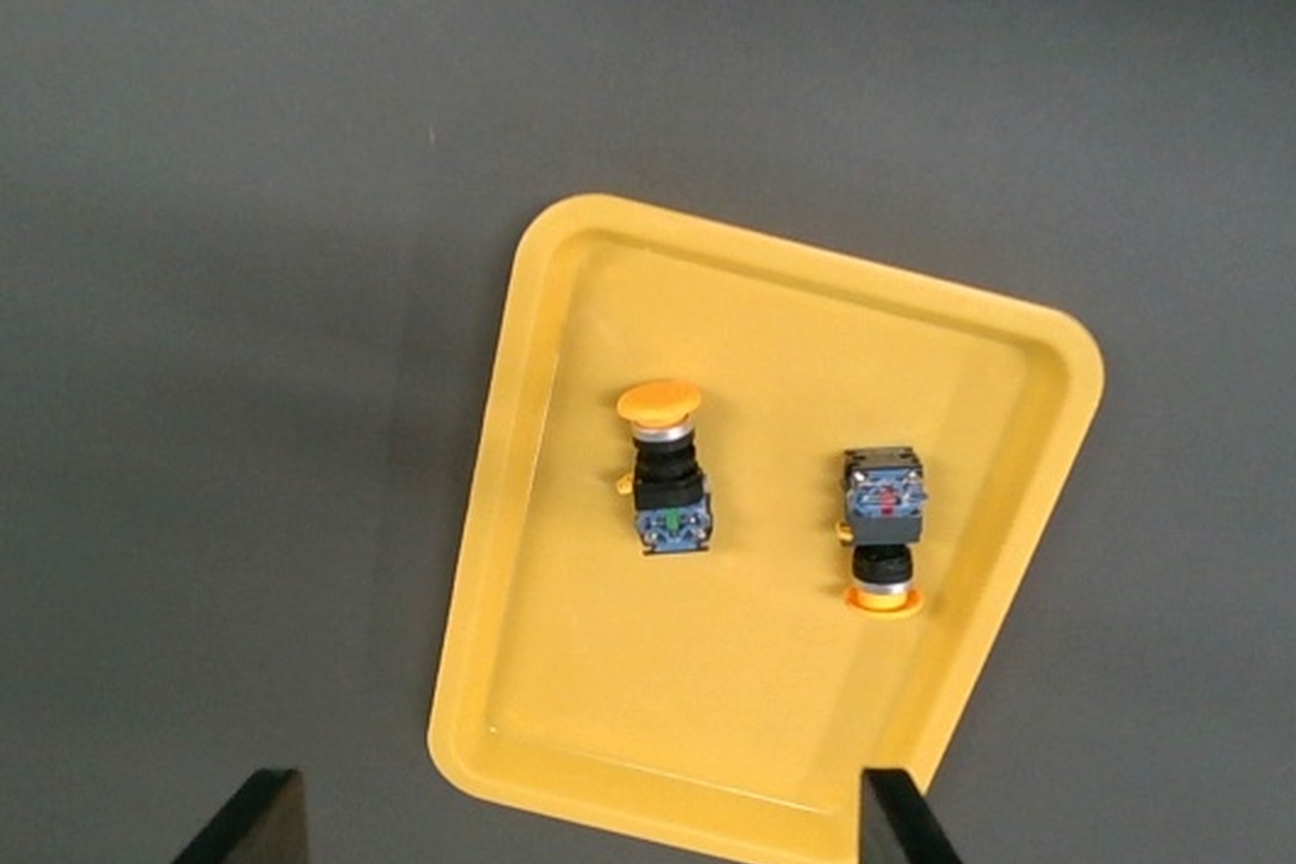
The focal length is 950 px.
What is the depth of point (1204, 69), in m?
0.389
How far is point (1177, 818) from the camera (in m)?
0.522
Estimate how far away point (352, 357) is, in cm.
46.7
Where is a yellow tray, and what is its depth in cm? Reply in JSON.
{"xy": [699, 699], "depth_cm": 51.9}
